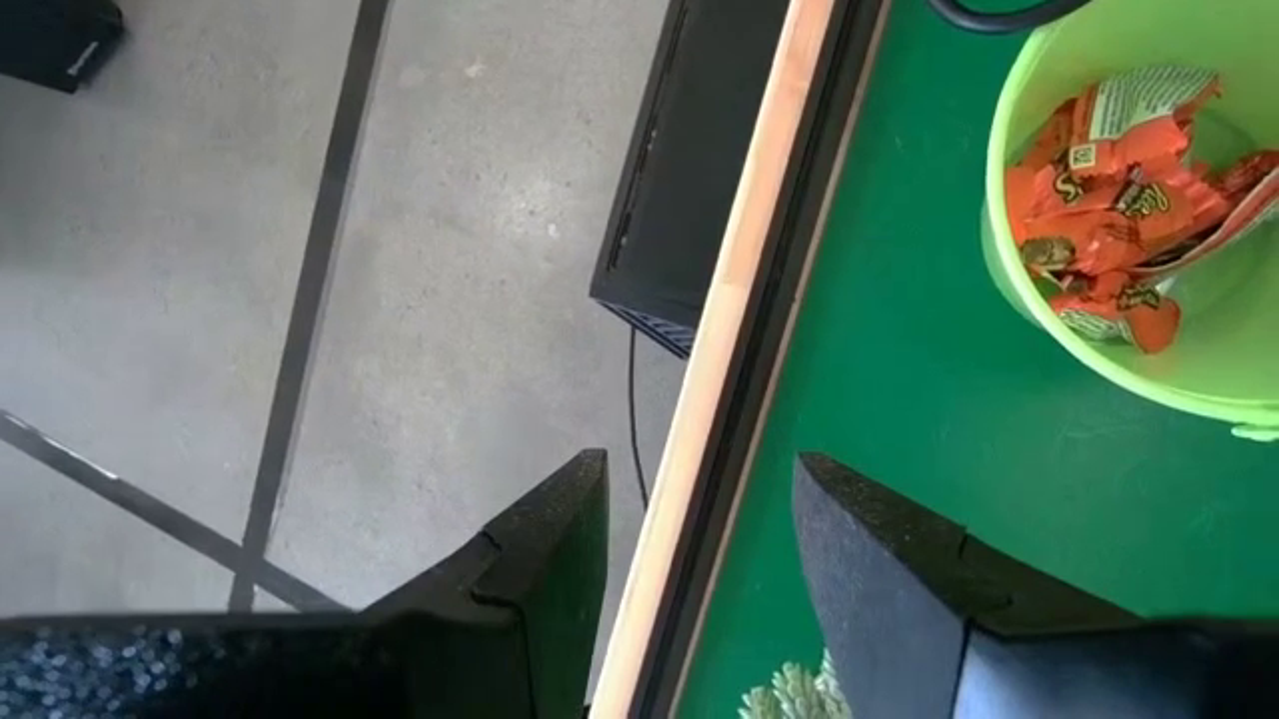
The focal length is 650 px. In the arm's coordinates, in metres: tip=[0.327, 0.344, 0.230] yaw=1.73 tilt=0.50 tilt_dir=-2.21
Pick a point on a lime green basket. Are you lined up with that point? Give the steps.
Lime green basket: at (1210, 376)
Going straight down, the gripper lands at: (830, 404)
Offset right in the picture ≈ 0.132 m
Offset up in the picture ≈ 0.016 m
Picture right, in the arm's axes = (cos(yaw), sin(yaw)) = (cos(1.73), sin(1.73)) = (-0.159, 0.987)
Picture up, in the arm's axes = (-sin(yaw), cos(yaw)) = (-0.987, -0.159)
Move = offset right × picture right + offset up × picture up = 0.132 × (-0.159, 0.987) + 0.016 × (-0.987, -0.159) = (-0.037, 0.128) m
Goal = tip + move = (0.327, 0.344) + (-0.037, 0.128) = (0.290, 0.472) m
Length of the move = √((-0.037)² + 0.128²) = 0.133 m
Lined up (within 0.02 m)? 0.133 ≥ 0.02, so no
